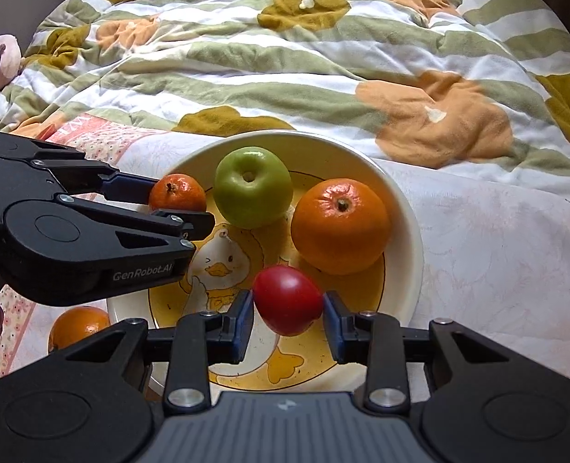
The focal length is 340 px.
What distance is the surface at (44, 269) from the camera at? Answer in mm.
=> 88 millimeters
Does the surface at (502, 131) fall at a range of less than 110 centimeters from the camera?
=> yep
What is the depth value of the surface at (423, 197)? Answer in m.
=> 0.240 meters
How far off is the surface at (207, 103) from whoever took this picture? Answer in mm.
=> 644 millimeters
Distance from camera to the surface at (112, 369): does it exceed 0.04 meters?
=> yep
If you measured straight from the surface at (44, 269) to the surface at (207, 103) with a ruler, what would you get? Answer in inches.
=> 24.5 inches
